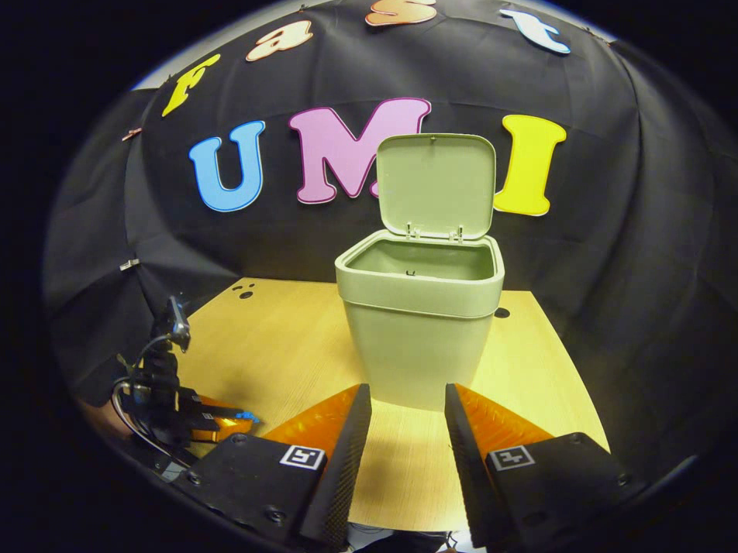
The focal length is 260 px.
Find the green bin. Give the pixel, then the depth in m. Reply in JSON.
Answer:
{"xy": [418, 326], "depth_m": 0.260}

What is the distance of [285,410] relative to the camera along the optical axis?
370mm

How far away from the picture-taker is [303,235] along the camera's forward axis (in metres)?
0.723

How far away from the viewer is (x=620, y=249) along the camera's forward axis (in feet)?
1.342

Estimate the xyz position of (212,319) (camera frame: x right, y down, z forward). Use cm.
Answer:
(-52.3, 14.9, 69.2)

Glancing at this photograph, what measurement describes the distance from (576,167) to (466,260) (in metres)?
0.417

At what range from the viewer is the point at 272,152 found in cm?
57.3

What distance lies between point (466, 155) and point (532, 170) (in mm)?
271

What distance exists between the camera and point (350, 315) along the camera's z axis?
0.978ft

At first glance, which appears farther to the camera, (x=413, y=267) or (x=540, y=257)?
(x=540, y=257)

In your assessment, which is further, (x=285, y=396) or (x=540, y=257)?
(x=540, y=257)

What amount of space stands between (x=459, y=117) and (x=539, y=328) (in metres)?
0.604

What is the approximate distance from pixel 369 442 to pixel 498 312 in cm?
49.6

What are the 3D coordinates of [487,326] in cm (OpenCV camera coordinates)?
(12.9, 6.2, 24.7)

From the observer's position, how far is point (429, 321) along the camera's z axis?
0.823 feet

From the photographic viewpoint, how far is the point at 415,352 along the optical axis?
0.282 metres

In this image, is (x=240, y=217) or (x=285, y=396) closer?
(x=285, y=396)

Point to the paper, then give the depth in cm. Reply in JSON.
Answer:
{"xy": [247, 417], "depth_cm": 30.8}

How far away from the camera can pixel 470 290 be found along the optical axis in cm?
21.9
